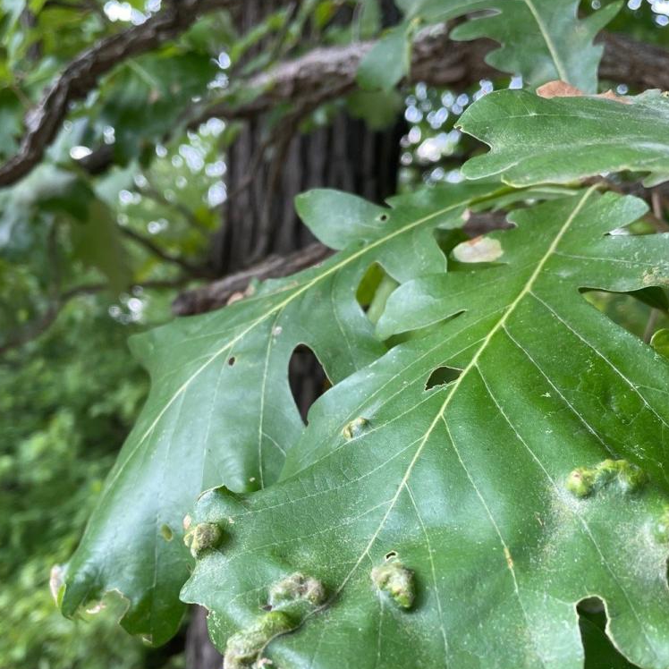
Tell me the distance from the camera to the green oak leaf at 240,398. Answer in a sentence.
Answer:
I'd say 25.1cm.
